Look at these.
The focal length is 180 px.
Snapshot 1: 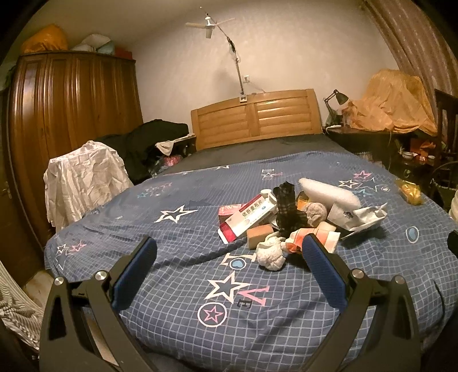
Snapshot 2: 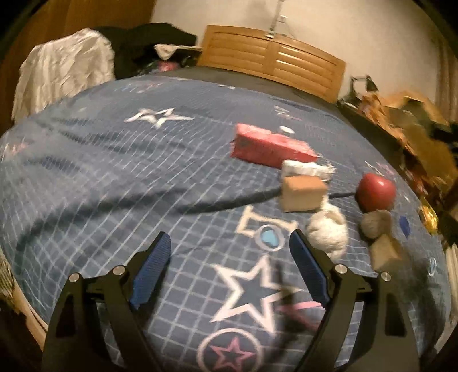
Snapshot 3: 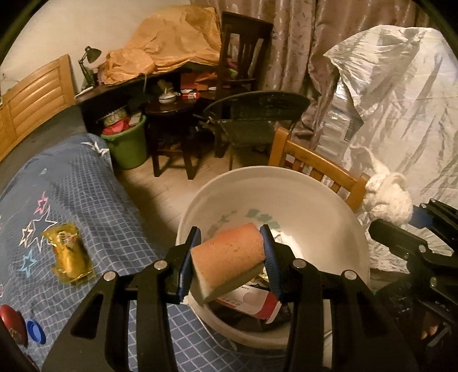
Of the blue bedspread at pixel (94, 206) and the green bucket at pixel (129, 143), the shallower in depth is the blue bedspread.
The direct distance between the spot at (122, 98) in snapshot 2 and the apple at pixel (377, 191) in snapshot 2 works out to 0.66 m.
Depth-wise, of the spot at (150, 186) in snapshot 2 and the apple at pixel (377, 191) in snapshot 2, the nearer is the spot at (150, 186) in snapshot 2.
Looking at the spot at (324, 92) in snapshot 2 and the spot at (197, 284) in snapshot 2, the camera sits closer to the spot at (197, 284) in snapshot 2.
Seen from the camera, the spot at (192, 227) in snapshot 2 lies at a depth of 0.15 m.
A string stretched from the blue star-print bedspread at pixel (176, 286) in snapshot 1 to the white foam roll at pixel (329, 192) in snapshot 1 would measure 0.31 m.
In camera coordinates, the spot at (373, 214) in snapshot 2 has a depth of 0.17 m.
